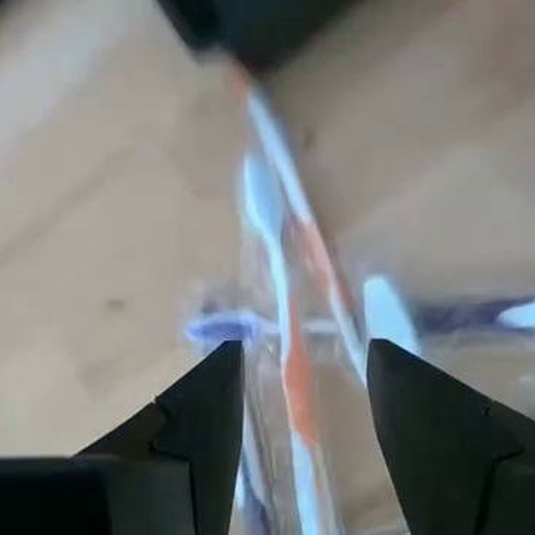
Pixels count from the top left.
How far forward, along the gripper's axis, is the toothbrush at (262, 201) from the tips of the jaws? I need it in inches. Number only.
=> 3.9
